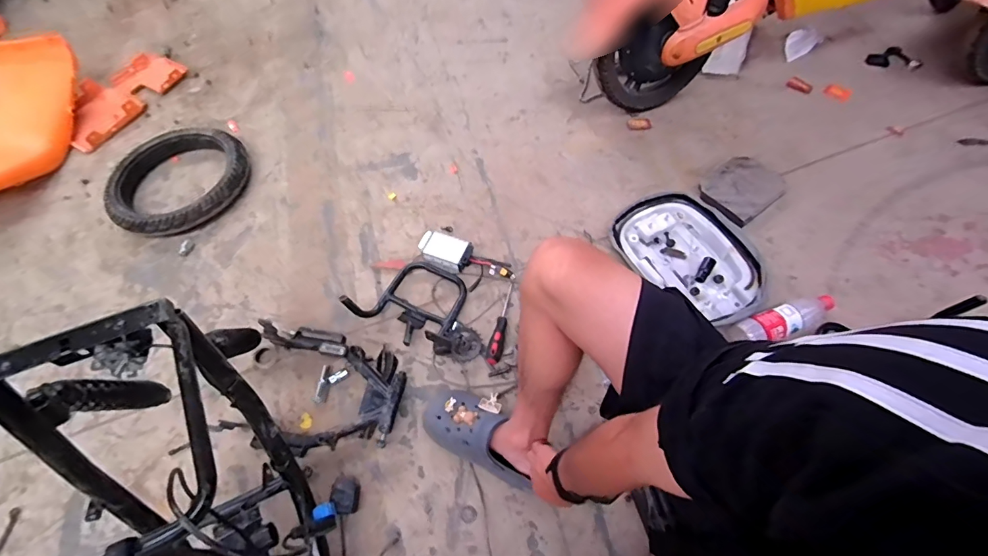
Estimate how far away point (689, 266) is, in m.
0.997
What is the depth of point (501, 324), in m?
0.935
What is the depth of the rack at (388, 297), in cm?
96.0
